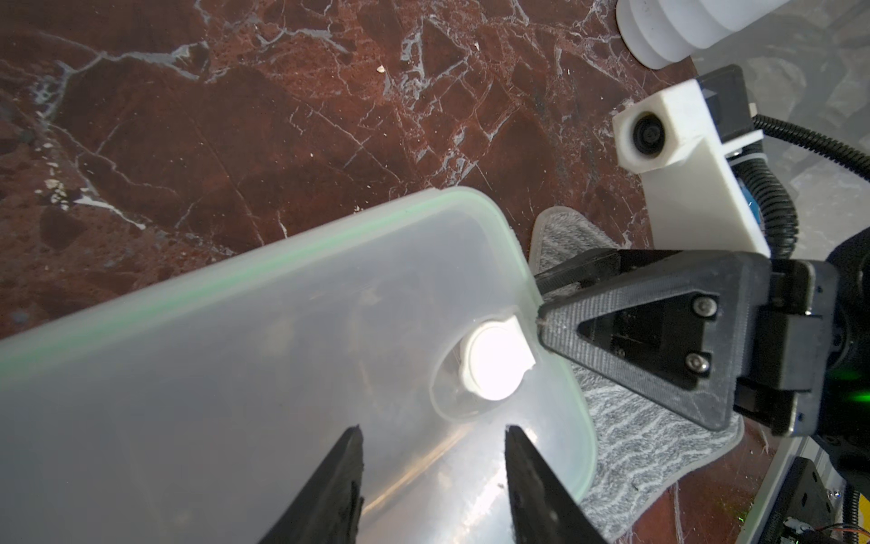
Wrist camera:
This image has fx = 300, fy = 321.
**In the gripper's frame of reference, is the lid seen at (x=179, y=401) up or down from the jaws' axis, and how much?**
It's 2.5 centimetres down in the gripper's frame.

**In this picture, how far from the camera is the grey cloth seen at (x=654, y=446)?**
Roughly 24.3 centimetres from the viewpoint.

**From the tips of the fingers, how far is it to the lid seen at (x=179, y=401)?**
I'd put it at 12.5 centimetres.

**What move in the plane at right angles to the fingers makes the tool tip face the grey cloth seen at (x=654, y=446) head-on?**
Slide 17.8 centimetres right and 14.0 centimetres down.

